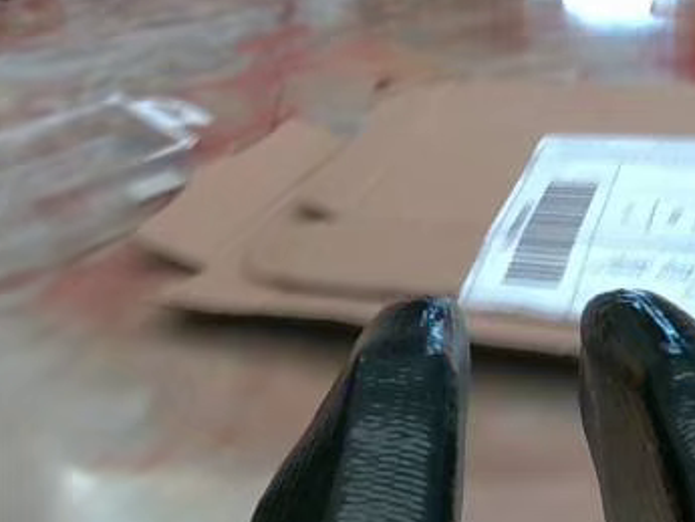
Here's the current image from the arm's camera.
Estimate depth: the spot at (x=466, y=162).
approx. 28.6 cm
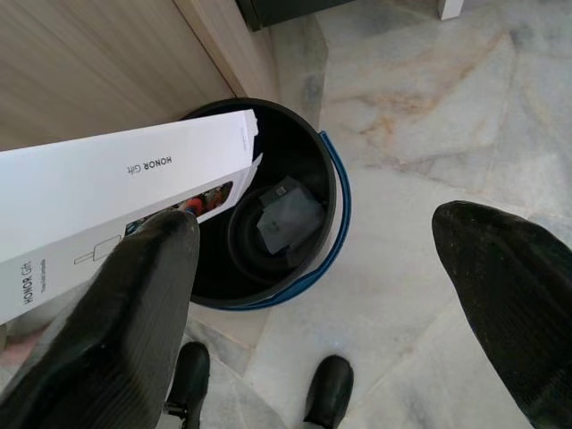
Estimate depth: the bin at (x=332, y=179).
approx. 45.9 cm
